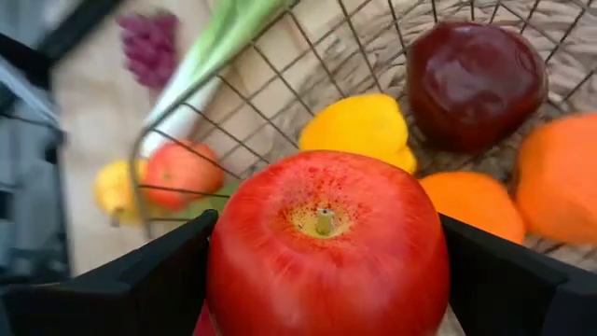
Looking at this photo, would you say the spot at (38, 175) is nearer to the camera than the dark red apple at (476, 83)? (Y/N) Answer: N.
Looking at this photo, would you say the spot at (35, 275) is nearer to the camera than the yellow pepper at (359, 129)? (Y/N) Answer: N.
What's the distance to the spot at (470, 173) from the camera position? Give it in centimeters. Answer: About 18.0 centimeters.
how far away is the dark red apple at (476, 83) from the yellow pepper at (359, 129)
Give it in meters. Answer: About 0.072 meters.
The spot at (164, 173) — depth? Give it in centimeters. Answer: About 28.1 centimeters.
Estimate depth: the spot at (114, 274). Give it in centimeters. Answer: About 6.1 centimeters.
